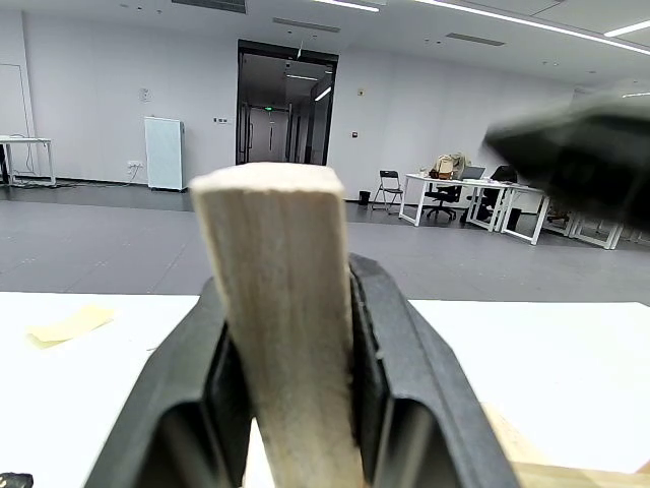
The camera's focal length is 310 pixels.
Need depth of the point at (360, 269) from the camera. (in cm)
roughly 7.3 centimetres
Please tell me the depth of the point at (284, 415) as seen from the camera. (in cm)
roughly 6.8 centimetres
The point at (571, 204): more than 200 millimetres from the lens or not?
no
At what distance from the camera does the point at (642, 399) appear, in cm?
roughly 33.6 centimetres
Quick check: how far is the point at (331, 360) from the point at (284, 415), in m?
roughly 0.018 metres
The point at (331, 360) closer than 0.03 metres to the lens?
no
